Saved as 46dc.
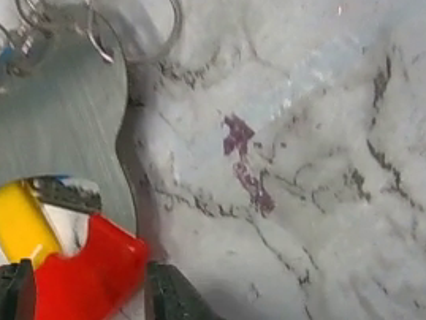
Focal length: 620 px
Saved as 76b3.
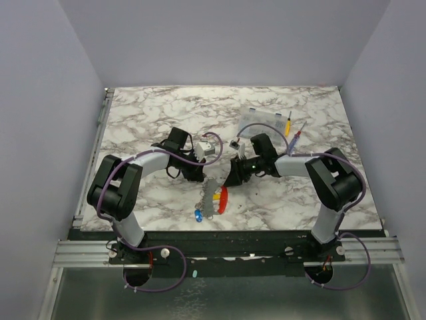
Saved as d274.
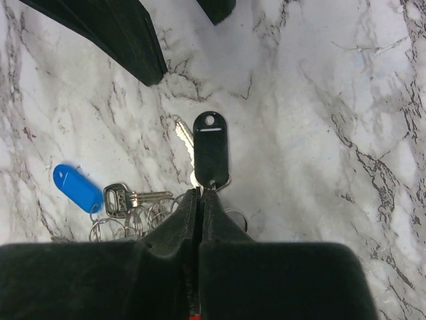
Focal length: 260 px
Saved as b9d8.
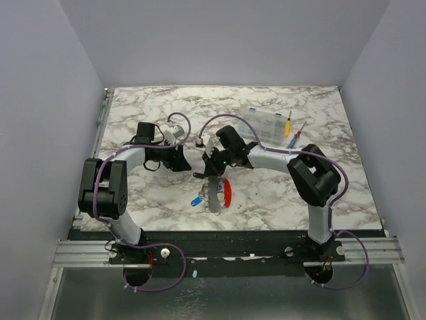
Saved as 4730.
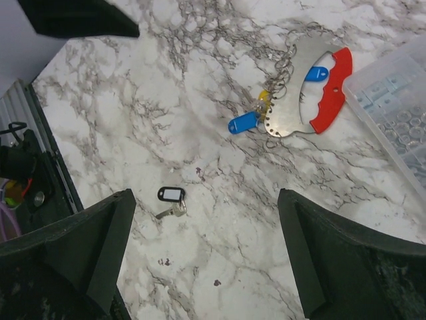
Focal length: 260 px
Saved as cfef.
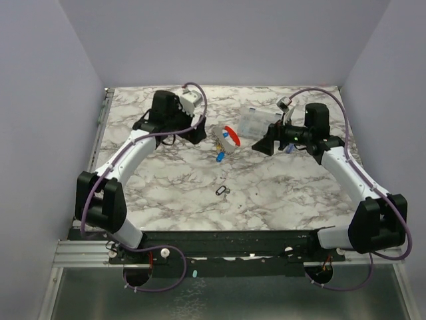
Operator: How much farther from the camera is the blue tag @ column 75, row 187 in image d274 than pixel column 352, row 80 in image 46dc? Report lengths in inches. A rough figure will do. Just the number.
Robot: 2
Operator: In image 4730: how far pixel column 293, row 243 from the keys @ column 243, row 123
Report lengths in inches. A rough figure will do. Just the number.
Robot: 10
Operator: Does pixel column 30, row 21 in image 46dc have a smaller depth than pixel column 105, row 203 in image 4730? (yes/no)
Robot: no
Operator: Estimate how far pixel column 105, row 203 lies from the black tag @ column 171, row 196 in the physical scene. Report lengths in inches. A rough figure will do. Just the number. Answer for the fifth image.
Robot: 11
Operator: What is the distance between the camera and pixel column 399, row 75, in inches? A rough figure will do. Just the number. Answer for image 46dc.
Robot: 5
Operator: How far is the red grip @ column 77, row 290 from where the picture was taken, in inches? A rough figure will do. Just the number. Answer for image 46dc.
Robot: 7
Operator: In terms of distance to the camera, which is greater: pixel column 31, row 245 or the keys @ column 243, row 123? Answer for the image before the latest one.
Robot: keys @ column 243, row 123
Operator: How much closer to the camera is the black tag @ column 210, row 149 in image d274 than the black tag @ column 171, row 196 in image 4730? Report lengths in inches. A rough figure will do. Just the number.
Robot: 9
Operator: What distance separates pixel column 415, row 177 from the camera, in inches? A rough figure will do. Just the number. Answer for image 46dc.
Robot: 5
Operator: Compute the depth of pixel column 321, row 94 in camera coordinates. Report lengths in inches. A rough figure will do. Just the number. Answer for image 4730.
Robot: 13
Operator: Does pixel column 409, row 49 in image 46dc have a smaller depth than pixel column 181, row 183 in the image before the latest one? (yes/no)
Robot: yes
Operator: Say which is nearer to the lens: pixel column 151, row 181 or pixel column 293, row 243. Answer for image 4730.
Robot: pixel column 293, row 243
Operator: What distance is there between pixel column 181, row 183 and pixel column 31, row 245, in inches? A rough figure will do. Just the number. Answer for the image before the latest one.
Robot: 12
